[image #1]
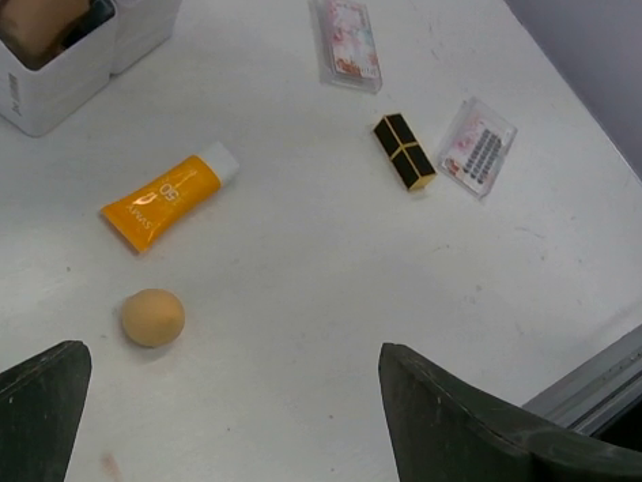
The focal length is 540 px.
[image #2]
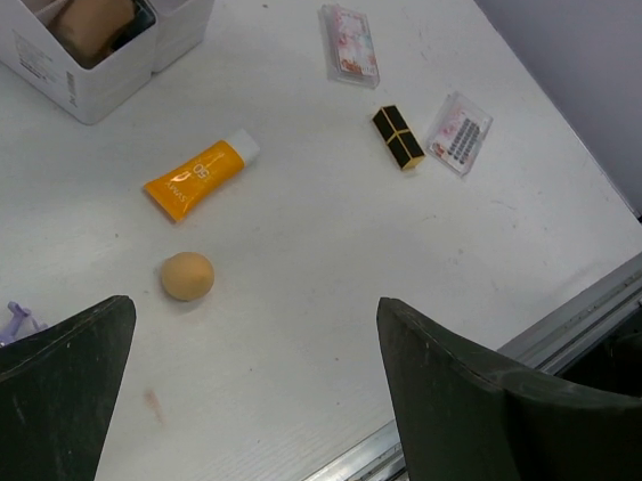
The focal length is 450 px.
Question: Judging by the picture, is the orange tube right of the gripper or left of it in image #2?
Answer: Left.

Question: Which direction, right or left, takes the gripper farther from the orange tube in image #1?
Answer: Right.

